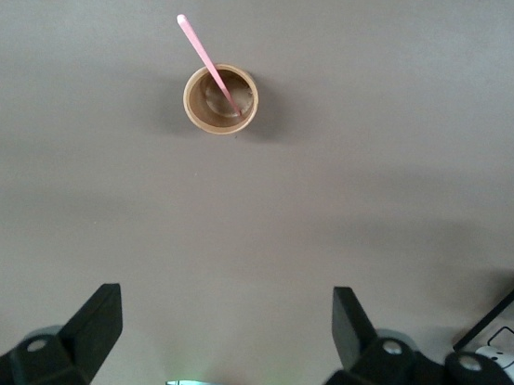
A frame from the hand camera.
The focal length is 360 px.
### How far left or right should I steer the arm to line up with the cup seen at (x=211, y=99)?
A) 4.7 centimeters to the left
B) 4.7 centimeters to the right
A

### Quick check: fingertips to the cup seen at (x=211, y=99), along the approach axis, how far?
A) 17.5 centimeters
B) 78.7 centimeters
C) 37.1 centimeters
C

